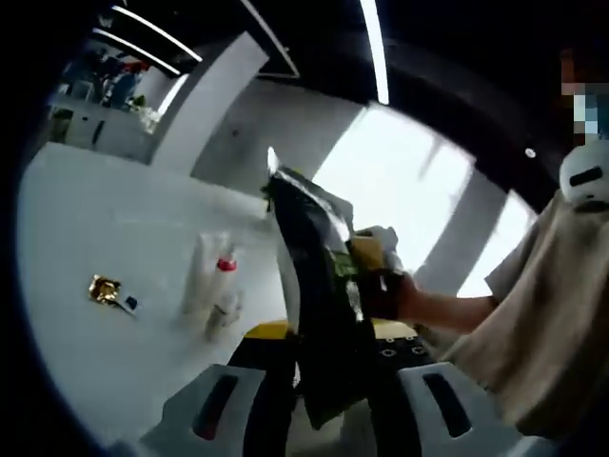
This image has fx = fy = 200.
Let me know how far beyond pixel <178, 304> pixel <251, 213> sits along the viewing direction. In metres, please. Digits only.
0.85

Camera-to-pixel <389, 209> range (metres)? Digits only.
2.31

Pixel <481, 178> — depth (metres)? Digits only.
1.95

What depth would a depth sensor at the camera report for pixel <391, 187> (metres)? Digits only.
2.31

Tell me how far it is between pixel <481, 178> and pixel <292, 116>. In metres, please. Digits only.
2.76

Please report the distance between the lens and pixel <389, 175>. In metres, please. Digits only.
2.31

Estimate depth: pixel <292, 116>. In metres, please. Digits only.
2.58

